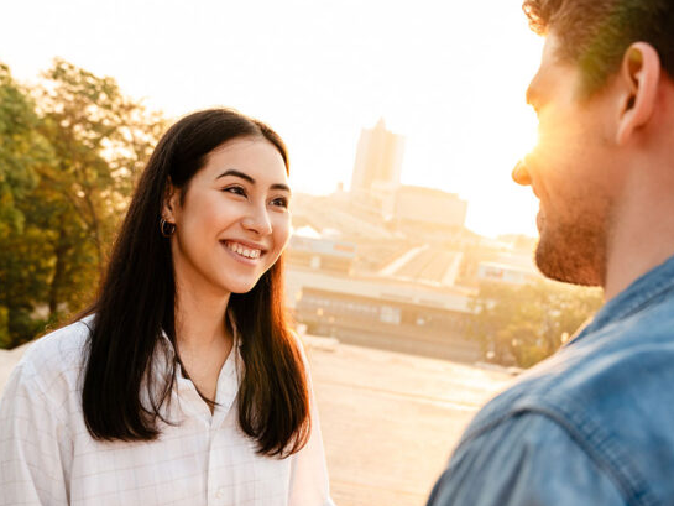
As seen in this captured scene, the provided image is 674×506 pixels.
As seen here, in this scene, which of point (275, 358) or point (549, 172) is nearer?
point (549, 172)

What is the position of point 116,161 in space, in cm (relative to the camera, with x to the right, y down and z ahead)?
(-619, -258, 1967)

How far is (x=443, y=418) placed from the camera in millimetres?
13930

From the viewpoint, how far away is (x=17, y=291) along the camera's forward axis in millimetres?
20450

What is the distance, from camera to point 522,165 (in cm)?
113

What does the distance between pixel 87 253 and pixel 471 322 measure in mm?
20977

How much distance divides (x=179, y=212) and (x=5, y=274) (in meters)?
20.1

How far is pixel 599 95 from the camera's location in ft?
3.09

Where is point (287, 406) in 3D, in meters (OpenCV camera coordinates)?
(-0.15, 0.48, 2.12)

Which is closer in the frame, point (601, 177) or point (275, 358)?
point (601, 177)

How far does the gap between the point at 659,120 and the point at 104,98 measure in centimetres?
2001

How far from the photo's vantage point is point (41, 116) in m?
17.6

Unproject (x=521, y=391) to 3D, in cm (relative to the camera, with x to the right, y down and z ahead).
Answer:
(20, 15, 74)

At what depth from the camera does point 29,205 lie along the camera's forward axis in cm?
1930

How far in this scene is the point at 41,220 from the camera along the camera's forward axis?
1983cm

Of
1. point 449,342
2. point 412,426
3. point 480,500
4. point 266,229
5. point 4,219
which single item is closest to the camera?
point 480,500

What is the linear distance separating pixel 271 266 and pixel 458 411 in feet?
44.2

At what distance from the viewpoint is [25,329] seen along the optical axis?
19.5 m

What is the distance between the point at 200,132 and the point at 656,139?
1504mm

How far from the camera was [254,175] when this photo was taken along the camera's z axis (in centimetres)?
212

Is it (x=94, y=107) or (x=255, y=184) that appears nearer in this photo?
(x=255, y=184)

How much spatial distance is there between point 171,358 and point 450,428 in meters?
11.7

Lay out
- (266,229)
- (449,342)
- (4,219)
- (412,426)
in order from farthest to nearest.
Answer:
(449,342), (4,219), (412,426), (266,229)
